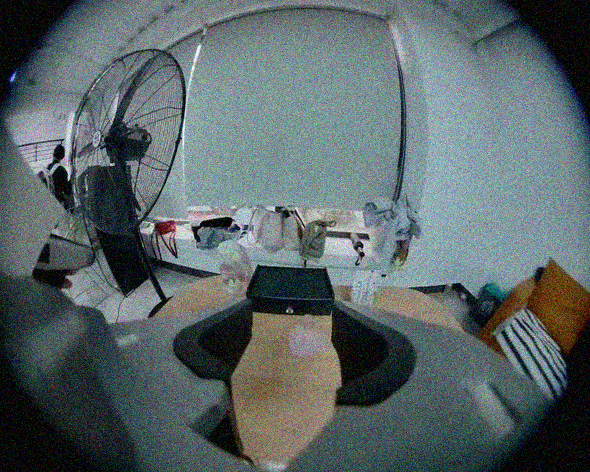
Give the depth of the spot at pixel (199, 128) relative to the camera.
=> 0.808 meters.
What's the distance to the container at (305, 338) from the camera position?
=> 0.289 meters.
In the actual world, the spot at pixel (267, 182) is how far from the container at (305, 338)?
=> 0.931 meters.
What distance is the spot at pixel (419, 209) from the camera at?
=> 0.688 meters.
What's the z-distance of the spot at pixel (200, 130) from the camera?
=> 0.813 meters.
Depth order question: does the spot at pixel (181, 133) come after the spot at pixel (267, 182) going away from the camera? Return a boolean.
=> False
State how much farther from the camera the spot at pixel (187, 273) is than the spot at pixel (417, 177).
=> 0.409 meters.
